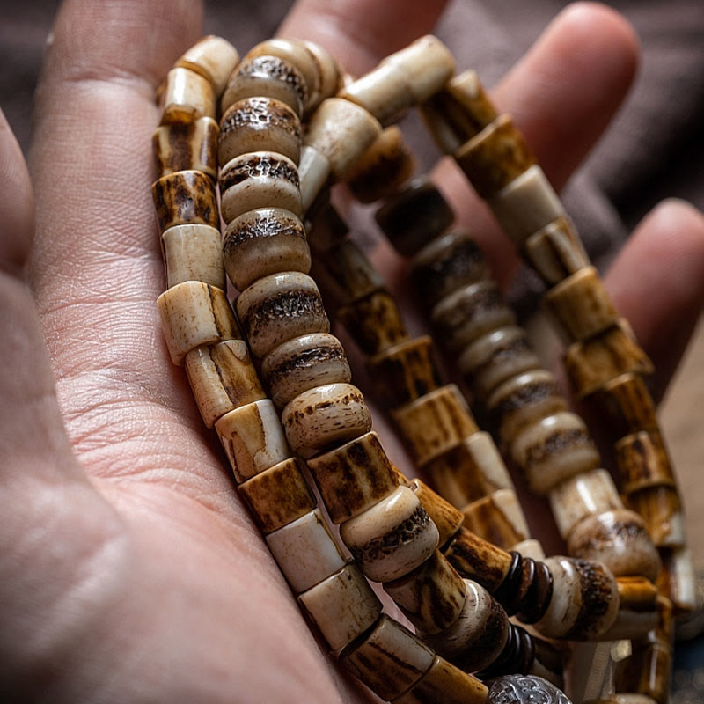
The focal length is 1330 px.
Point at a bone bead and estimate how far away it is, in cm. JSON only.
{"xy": [391, 536], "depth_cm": 15.8}
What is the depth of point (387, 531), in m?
0.158
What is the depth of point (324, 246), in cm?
20.1
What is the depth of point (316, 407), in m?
0.160
